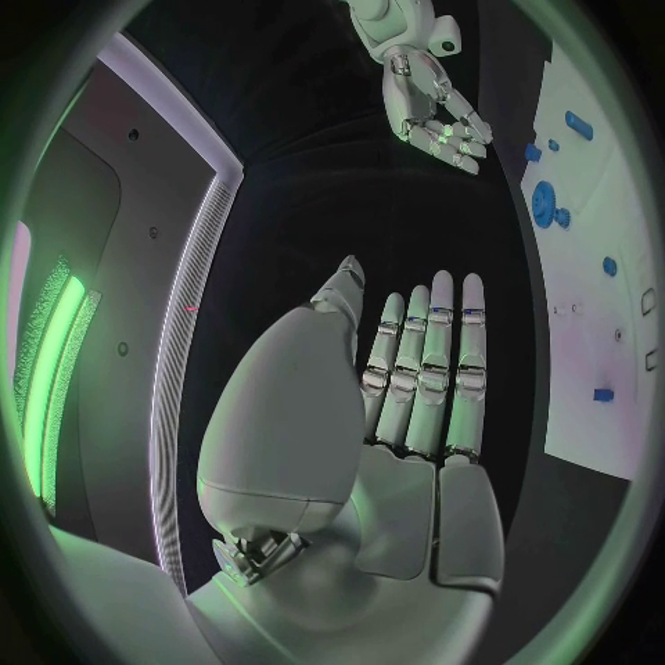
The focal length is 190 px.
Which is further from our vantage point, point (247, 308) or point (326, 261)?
point (247, 308)

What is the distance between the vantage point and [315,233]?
2.608 ft

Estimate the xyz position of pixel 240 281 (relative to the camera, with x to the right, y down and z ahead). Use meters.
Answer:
(-0.532, -0.227, 0.969)

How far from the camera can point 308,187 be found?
89.3cm

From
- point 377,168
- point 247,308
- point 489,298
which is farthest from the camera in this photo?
point 247,308

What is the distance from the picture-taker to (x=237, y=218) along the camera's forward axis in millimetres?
1178

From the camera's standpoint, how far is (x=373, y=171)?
73.5 cm

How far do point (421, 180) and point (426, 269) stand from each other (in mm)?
337

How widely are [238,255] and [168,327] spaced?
0.636 m

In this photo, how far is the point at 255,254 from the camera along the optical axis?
0.960 meters

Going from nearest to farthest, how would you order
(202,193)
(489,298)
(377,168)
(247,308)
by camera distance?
(489,298) < (377,168) < (247,308) < (202,193)

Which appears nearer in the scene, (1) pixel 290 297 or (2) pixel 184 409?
(1) pixel 290 297

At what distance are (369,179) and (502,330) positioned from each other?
708 mm

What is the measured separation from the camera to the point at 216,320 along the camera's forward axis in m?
1.008

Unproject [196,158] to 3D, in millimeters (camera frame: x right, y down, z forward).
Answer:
(-1119, -1117, 1018)

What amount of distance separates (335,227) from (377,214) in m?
0.179

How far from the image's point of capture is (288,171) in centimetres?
102.0

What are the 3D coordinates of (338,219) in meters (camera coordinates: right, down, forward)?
(0.013, -0.385, 0.754)

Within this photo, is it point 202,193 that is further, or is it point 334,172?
point 202,193

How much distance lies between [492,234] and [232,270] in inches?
51.10

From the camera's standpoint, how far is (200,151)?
1.043 meters

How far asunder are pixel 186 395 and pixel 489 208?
182.4 cm

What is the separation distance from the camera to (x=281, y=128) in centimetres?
105.3
